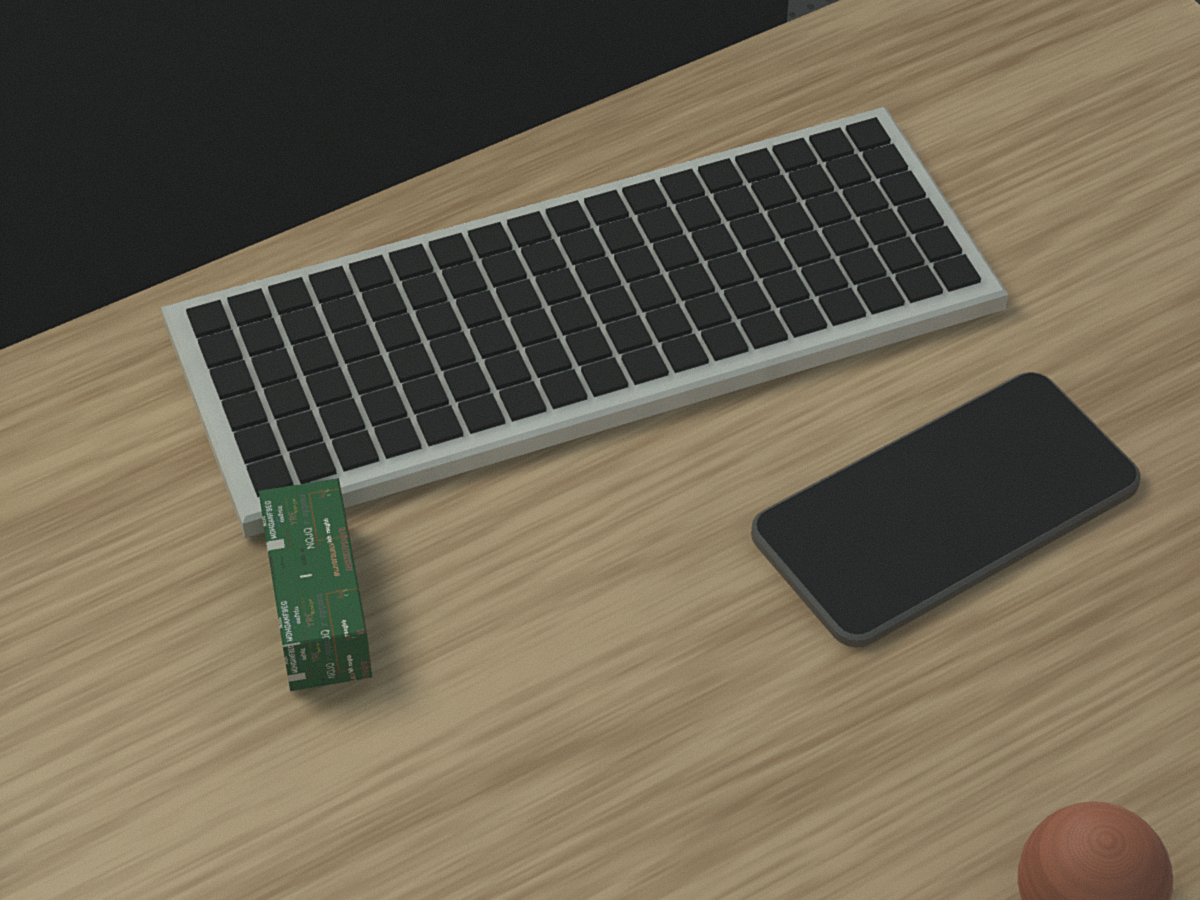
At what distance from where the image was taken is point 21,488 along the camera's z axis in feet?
3.61

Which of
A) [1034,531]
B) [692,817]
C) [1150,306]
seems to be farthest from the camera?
[1150,306]

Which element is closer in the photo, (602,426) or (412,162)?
(602,426)

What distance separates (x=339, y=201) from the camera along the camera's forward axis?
1.61 meters

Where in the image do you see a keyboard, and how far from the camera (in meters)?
[576,314], 1.140 meters

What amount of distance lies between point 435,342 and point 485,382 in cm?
3.2

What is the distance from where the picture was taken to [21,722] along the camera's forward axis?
1026 mm

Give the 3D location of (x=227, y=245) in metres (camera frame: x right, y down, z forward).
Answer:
(-0.230, -0.126, 1.583)

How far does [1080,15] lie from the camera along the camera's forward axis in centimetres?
128.9

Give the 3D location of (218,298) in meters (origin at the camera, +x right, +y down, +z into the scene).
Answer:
(-0.171, -0.068, 1.149)

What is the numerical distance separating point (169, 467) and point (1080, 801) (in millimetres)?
409

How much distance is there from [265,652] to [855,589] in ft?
0.80

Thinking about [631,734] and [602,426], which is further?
[602,426]

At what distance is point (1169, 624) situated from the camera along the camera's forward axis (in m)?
1.06

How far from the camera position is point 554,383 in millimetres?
1115

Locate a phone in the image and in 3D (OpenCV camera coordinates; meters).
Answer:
(943,508), at (0.145, 0.025, 1.084)

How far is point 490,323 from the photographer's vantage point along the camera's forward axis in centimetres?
114.1

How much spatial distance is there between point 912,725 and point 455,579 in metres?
0.20

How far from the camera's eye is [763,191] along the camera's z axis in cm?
118.8
